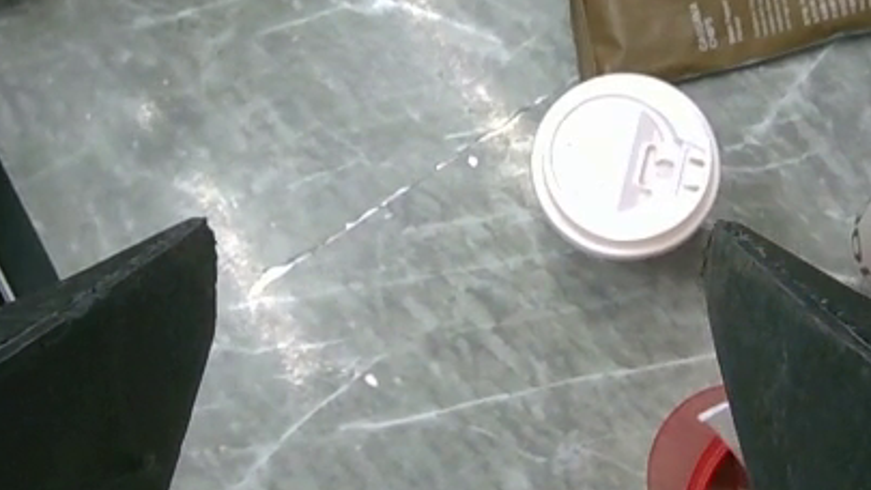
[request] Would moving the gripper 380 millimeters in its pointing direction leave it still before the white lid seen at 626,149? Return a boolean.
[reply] False
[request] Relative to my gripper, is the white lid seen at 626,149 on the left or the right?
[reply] Right
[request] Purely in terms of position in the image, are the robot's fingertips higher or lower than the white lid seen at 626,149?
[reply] Lower
